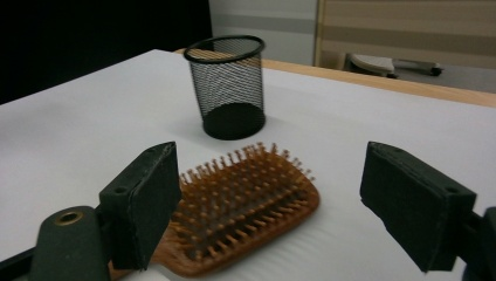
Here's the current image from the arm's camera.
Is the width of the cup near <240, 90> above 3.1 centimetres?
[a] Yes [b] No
[a]

